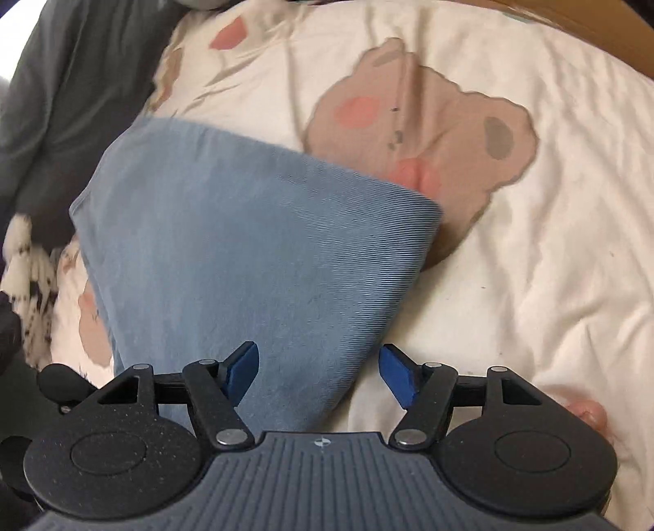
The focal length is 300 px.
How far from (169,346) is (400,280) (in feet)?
0.643

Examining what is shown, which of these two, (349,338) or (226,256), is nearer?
(349,338)

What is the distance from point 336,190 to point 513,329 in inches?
5.29

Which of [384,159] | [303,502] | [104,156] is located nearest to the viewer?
[303,502]

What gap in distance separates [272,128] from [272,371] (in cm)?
22.2

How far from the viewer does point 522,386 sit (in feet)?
0.239

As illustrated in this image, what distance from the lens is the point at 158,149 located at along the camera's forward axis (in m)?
0.307

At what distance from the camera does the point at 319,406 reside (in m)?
0.159

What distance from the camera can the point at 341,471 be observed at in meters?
0.049

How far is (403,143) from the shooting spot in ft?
0.647

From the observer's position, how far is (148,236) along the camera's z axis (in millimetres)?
286

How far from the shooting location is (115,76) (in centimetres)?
42.0

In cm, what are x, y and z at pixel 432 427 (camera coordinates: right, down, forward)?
(2.4, 3.4, 6.0)

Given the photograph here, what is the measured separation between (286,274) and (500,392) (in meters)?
0.146

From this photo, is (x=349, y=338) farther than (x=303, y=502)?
Yes

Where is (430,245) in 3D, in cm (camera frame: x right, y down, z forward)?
(5.5, -1.8, 15.7)

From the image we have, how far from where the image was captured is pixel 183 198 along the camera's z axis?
270 mm

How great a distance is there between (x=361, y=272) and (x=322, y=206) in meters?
0.054

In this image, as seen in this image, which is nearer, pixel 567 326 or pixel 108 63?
pixel 567 326

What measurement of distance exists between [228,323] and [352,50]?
291 millimetres

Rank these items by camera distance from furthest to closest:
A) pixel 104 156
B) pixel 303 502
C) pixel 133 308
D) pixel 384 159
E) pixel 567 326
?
pixel 104 156 → pixel 133 308 → pixel 384 159 → pixel 567 326 → pixel 303 502

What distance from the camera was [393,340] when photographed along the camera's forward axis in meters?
0.163

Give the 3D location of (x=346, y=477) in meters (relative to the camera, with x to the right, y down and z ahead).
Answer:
(0.003, 0.037, 0.047)
